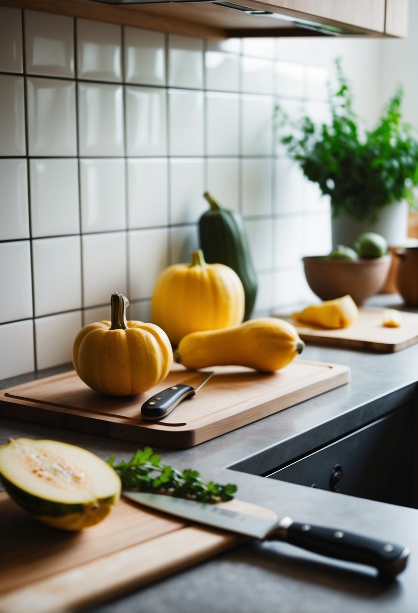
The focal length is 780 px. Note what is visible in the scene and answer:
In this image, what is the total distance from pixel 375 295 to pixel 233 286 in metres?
0.77

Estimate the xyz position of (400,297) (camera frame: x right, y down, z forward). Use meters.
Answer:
(0.52, -0.02, 2.12)

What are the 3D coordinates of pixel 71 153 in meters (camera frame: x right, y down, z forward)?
(-0.25, -0.28, 1.41)

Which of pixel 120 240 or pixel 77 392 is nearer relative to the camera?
pixel 77 392

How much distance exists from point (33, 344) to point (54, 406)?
29 cm

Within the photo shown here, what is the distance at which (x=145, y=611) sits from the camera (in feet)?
2.06

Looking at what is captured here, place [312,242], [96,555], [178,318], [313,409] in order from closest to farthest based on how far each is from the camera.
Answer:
[96,555] → [313,409] → [178,318] → [312,242]

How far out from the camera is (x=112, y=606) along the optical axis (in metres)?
0.64

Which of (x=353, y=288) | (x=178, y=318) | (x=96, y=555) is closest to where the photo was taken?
(x=96, y=555)

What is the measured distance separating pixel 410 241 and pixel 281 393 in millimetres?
1289

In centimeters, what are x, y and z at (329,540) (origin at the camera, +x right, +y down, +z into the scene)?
(11, 21, 69)

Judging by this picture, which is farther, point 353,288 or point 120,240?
point 353,288

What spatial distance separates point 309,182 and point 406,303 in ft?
1.33

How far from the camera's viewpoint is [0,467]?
76 centimetres

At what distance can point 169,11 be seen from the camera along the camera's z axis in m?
1.41

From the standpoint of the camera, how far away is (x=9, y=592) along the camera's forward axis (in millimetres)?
641

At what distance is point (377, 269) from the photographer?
6.04ft

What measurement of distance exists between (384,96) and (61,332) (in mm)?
1511

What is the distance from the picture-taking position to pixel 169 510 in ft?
2.56

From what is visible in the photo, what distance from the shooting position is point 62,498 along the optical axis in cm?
72

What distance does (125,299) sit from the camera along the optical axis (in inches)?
44.1

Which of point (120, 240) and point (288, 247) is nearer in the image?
point (120, 240)

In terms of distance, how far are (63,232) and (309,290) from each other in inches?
37.1
